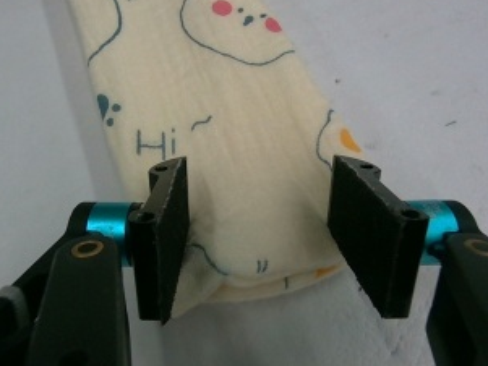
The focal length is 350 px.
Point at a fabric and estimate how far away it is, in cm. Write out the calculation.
Location: (209, 97)
Opposite edges: (113, 154), (320, 94)
Apparent span = sqrt((320 - 113)**2 + (154 - 94)**2) = 216 px
True span ~ 7.6 cm
Distance = focal length * true span / apparent span = 350 * 7.6 / 216 = 12.3 cm
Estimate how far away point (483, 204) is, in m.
0.11
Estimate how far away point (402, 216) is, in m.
0.07
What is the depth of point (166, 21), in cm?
15.8
